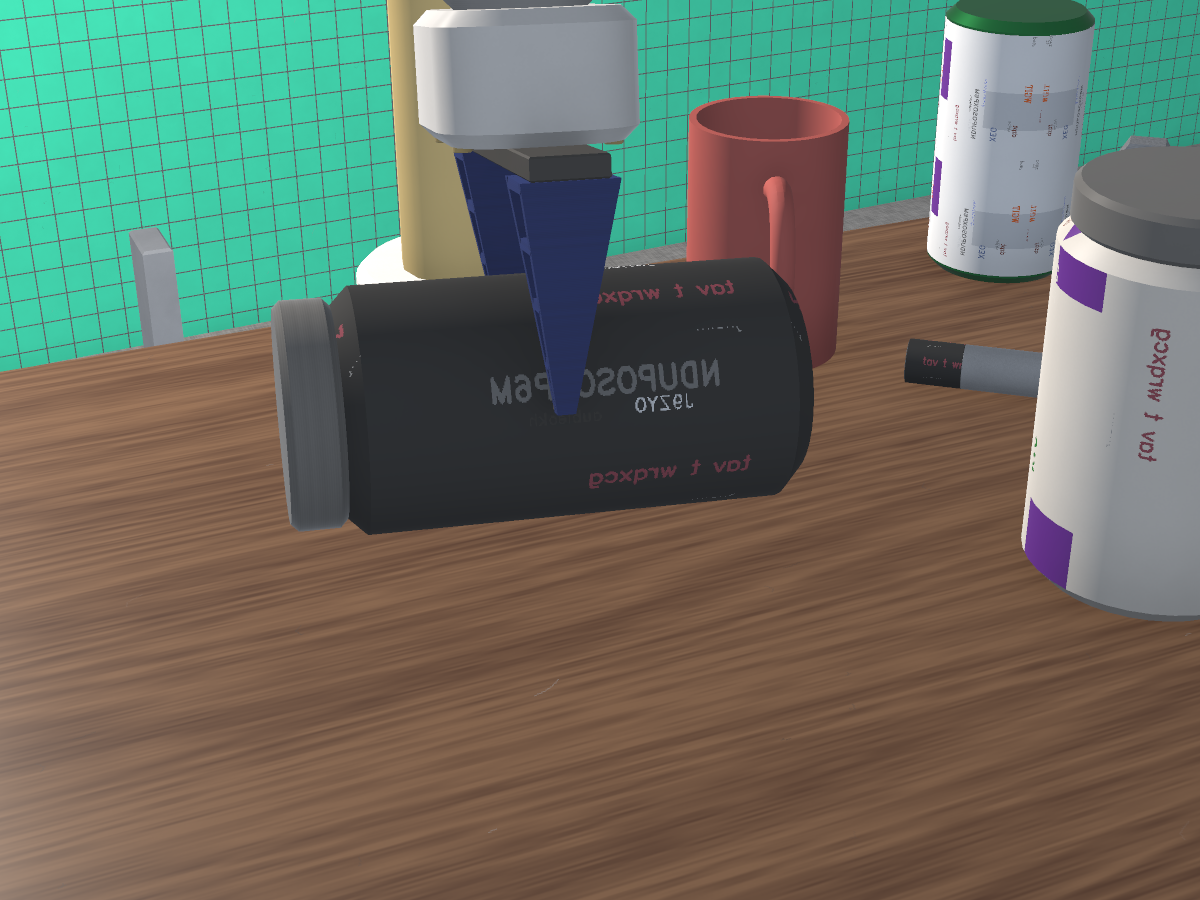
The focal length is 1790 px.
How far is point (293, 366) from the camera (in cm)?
44.8
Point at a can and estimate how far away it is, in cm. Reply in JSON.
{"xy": [1007, 135], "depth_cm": 80.2}
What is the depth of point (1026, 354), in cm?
72.0
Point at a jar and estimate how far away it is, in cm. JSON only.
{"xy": [485, 423], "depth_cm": 45.4}
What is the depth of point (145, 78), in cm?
274.3
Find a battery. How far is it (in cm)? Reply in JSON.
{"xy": [973, 367], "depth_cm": 72.2}
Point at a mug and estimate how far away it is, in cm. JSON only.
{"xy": [773, 197], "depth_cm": 69.0}
